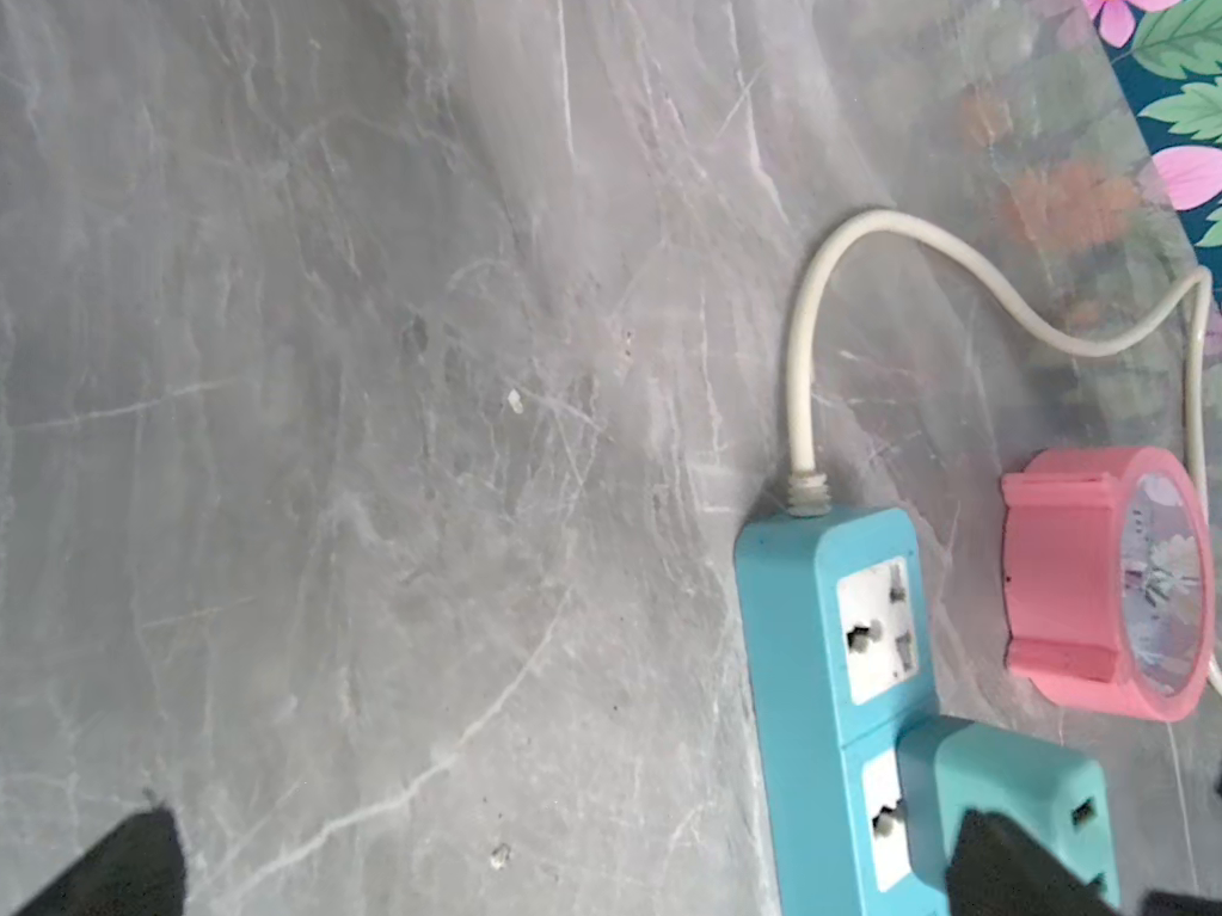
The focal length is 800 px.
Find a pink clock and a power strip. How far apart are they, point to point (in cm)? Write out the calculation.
Pink clock: pixel (1110, 596), depth ≈ 30.0 cm
Power strip: pixel (878, 770), depth ≈ 23.0 cm
Gap in the image plane ≈ 11.8 cm
Depth gap = 30.0 - 23.0 = 7.0 cm
Distance = √(gap in the image plane² + depth gap²) = √(11.8² + 7.0²) = 13.7 cm
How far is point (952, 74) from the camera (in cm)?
34.6
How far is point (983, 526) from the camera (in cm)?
32.5
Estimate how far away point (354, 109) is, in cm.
18.9
